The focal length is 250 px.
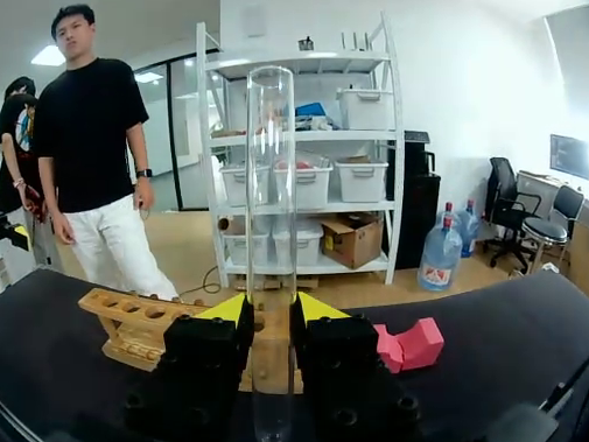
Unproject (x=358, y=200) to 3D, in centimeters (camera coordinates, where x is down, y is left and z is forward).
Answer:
(-11.9, -37.4, 140.0)

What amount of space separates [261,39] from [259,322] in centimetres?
200.9

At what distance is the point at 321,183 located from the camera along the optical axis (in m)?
1.281

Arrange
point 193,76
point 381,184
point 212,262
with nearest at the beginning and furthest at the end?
1. point 381,184
2. point 212,262
3. point 193,76

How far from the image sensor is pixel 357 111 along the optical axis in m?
1.240

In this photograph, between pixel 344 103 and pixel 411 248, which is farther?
pixel 411 248

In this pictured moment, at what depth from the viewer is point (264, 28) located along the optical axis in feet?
4.789

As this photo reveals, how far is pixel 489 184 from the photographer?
1.567m

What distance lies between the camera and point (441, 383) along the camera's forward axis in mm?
180

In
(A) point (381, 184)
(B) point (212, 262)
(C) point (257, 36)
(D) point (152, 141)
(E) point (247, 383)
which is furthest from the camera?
(D) point (152, 141)

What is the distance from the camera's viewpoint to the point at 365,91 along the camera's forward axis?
1.165m

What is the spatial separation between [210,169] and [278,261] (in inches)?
54.75

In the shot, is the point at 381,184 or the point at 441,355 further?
the point at 381,184

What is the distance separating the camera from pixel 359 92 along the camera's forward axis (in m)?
1.179

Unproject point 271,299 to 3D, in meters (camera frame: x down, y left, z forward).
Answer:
(0.033, 0.009, 0.099)

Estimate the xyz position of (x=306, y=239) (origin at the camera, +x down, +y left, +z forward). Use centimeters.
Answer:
(11.3, -7.1, 149.6)

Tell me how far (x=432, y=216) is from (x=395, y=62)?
1.059 meters

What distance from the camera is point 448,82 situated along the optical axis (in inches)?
58.17

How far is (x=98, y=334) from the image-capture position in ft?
0.768

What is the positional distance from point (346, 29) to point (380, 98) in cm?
81.9

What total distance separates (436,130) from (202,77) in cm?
174.5

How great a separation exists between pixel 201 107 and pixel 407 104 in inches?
58.26
